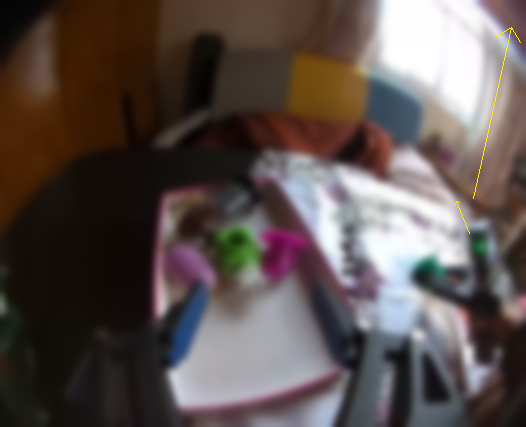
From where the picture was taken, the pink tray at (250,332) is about 18.6 cm away.
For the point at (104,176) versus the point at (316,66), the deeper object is the point at (316,66).
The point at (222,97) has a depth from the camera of 83.1 cm.
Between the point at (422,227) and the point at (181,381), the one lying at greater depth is the point at (422,227).
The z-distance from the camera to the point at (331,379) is 15.2 cm.
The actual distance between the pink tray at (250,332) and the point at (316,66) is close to 104.4 cm.
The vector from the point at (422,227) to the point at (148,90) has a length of 148.3 cm.
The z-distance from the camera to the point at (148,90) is 90.1 cm.
